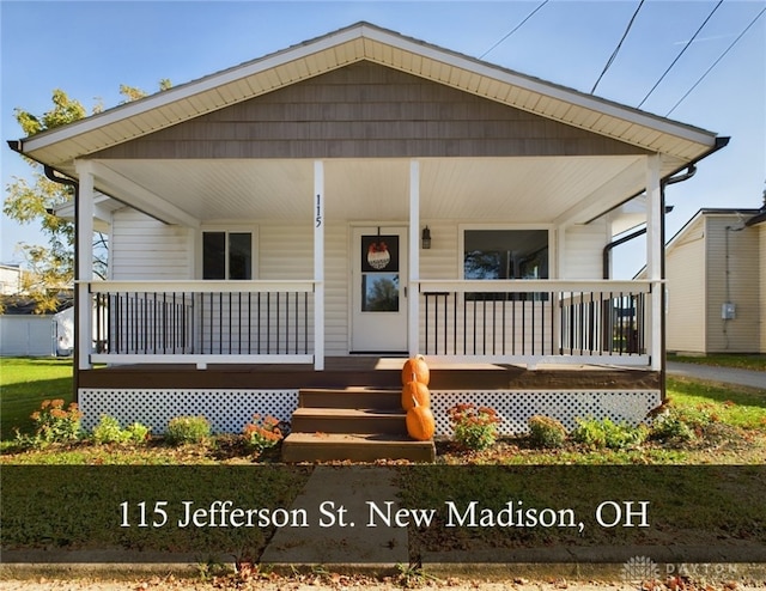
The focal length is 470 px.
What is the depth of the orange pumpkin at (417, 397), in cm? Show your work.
Edges: (408, 381), (408, 410)
Physical span ≈ 27.8 cm
Span in the image = 410 - 381 = 29 px
Depth = focal length * physical span / span in the image = 470 * 27.8 / 29 = 450.6 cm
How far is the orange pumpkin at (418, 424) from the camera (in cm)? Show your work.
Edges: (417, 403), (417, 440)
Physical span ≈ 34.8 cm
Span in the image = 440 - 403 = 37 px
Depth = focal length * physical span / span in the image = 470 * 34.8 / 37 = 442.1 cm
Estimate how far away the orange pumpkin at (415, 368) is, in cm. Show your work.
Edges: (418, 354), (418, 382)
Physical span ≈ 28.7 cm
Span in the image = 382 - 354 = 28 px
Depth = focal length * physical span / span in the image = 470 * 28.7 / 28 = 481.8 cm
